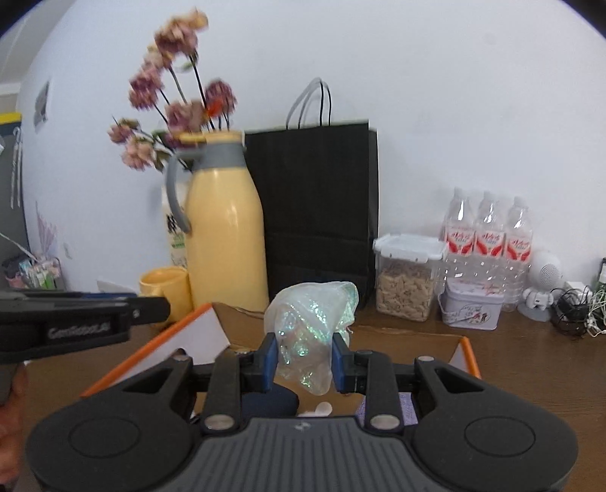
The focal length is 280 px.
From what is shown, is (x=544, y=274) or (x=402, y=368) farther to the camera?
(x=544, y=274)

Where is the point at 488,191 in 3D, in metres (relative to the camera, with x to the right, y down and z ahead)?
(0.341, -0.152, 0.426)

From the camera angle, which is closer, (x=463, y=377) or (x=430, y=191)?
(x=463, y=377)

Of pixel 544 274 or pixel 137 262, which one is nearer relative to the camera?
pixel 544 274

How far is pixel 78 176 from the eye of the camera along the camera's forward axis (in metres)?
0.93

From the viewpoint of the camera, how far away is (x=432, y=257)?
393 mm

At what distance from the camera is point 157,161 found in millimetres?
499

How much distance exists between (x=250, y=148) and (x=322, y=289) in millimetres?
446

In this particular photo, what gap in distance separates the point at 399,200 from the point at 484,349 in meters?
0.32

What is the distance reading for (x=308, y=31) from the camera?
1.482ft

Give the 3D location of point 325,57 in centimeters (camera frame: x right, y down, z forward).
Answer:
(4.6, -45.6, 46.6)

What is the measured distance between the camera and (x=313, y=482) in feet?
0.13

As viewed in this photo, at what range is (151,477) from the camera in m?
0.04

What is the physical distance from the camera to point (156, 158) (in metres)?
0.50

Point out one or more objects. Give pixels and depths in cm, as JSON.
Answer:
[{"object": "open cardboard box", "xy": [468, 354], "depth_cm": 24.0}]

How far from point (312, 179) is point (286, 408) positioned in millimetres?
366

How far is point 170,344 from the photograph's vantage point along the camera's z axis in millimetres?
288

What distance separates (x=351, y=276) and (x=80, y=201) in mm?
1262
